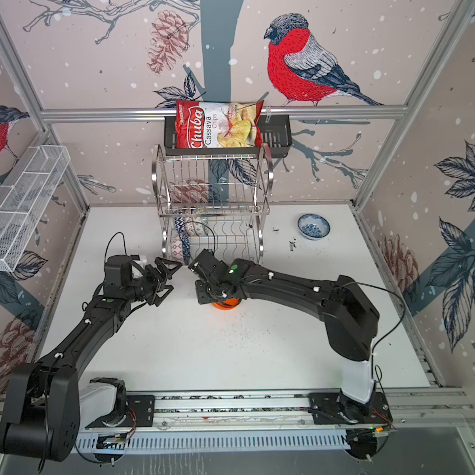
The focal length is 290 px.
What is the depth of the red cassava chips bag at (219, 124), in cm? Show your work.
True size ≈ 14.6 cm
Edges: (219, 100), (219, 149)
Apparent size = 149 − 100 = 49 px
Distance from the camera = focal length × true size ÷ apparent size = 290 × 14.6 ÷ 49 = 86.4 cm
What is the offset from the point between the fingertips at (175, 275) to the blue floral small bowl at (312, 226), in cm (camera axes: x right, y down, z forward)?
51.0, -14.9, 29.6
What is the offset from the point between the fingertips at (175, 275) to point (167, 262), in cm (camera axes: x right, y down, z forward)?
-1.9, -4.6, -5.2
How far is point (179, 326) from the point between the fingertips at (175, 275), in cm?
17.5
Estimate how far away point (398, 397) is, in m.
0.773
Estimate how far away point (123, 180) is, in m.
1.187
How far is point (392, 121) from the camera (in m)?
1.011
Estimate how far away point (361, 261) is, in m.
1.060
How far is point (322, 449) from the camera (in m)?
0.700
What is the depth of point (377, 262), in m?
1.087
